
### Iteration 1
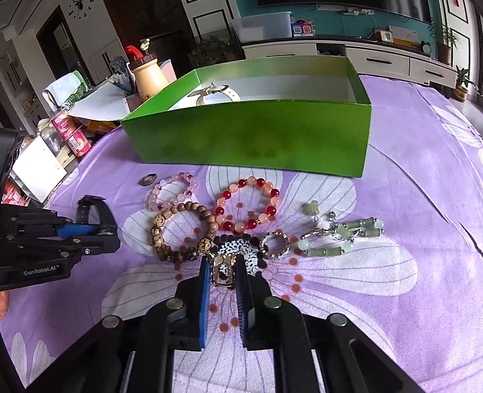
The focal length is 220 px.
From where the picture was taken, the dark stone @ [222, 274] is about 13.2 cm away.

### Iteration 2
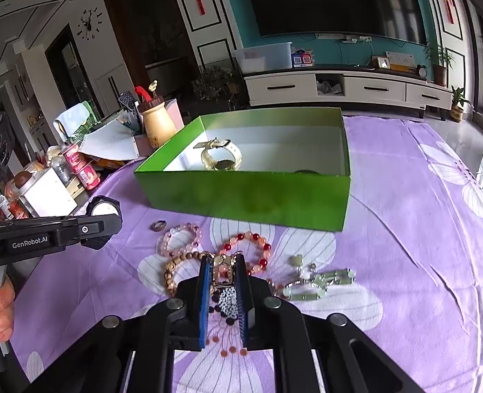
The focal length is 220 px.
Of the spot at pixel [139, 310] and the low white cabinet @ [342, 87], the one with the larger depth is the low white cabinet @ [342, 87].
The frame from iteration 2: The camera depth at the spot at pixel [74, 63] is 226.3 cm.
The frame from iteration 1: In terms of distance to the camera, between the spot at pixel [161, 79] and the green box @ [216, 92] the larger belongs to the spot at pixel [161, 79].
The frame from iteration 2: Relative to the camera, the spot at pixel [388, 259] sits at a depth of 17.7 cm.
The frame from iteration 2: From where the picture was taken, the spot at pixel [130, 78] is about 213.3 cm away.
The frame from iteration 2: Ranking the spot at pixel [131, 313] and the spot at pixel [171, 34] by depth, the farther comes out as the spot at pixel [171, 34].
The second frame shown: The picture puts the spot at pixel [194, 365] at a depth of 13.8 cm.
